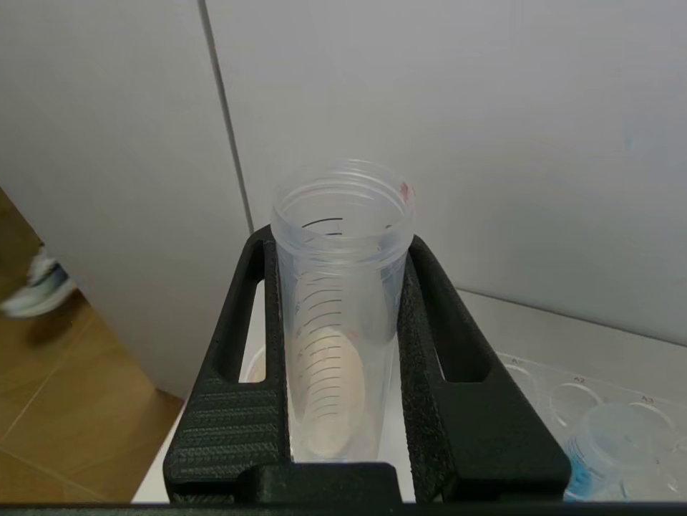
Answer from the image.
Prompt: Which of the spot at [60, 324] and the spot at [176, 90] is the camera farther from?
A. the spot at [60, 324]
B. the spot at [176, 90]
Response: A

Prompt: Tell me the distance from the viewpoint to the spot at [215, 47].
A. 17.9 cm
B. 33.2 cm
C. 9.7 cm
Response: B

Prompt: Tell me the distance from the camera to the spot at [434, 47].
A. 28.3 cm
B. 15.2 cm
C. 8.1 cm
Response: A

Prompt: Out of the spot at [174, 72] and the spot at [476, 455], which is closer in?
A. the spot at [174, 72]
B. the spot at [476, 455]
Response: B

Prompt: What's the range from the camera to the spot at [655, 205]?
A. 19.4 cm
B. 31.8 cm
Response: B

Prompt: If you measured straight from the spot at [60, 324] to the spot at [215, 47] with a ruler, what would you get?
A. 75.3 cm
B. 24.8 cm
C. 43.2 cm
D. 131.2 cm
Response: D

Prompt: what's the real distance the spot at [434, 47] to the spot at [655, 205]
A. 32.8 cm
B. 113.3 cm
C. 17.7 cm
D. 61.0 cm
Response: C

